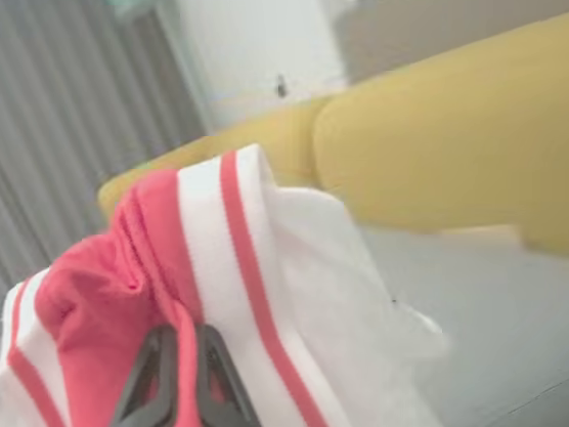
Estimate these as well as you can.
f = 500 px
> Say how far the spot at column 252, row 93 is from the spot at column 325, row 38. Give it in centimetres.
85.3
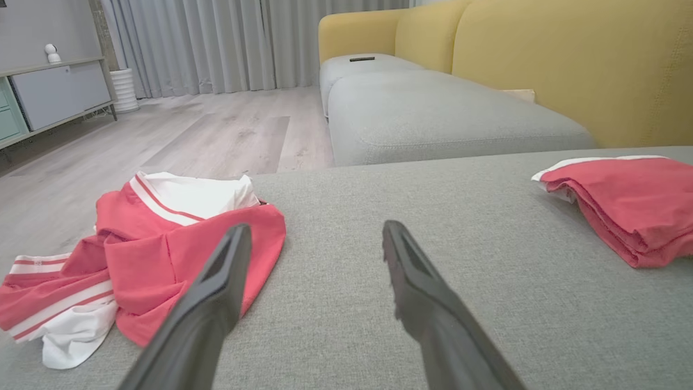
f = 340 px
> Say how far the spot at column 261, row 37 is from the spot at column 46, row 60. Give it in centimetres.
198.0
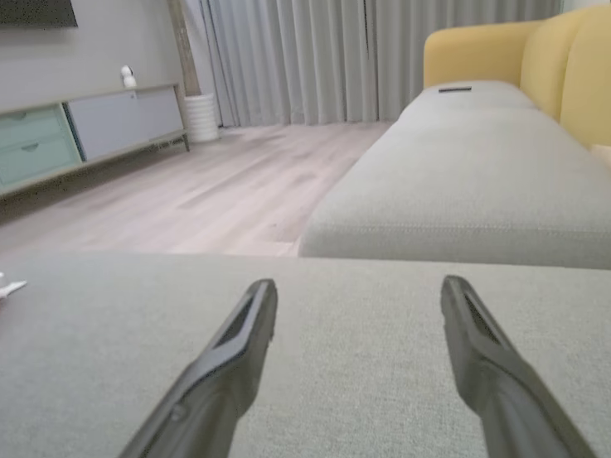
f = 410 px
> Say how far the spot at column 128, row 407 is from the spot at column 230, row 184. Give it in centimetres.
208.7
